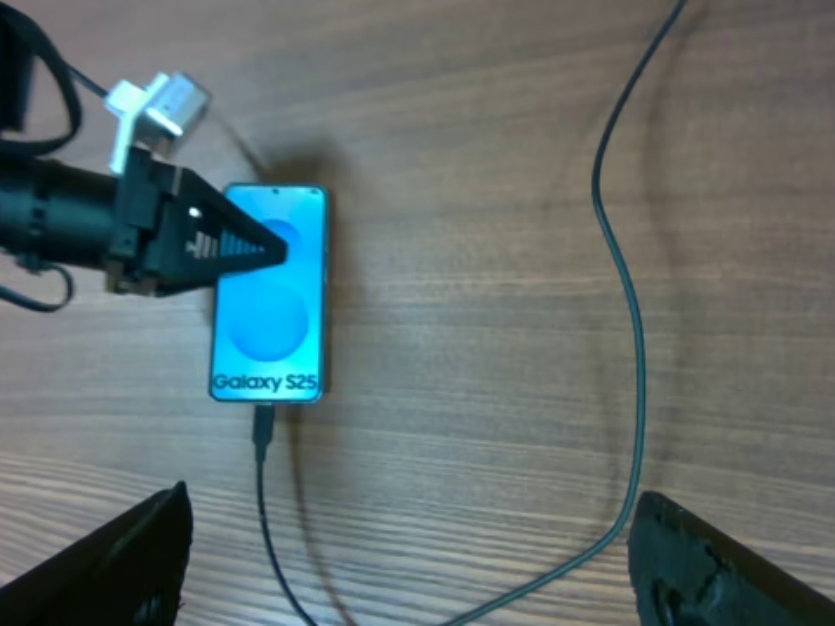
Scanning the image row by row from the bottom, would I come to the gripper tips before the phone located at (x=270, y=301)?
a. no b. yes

b

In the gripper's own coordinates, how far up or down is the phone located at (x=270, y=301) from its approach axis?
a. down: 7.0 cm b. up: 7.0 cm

a

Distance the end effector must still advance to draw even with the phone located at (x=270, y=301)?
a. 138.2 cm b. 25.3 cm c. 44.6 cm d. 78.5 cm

b

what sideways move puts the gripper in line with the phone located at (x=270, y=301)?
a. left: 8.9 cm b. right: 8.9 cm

a

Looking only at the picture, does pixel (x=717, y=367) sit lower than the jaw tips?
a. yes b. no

b

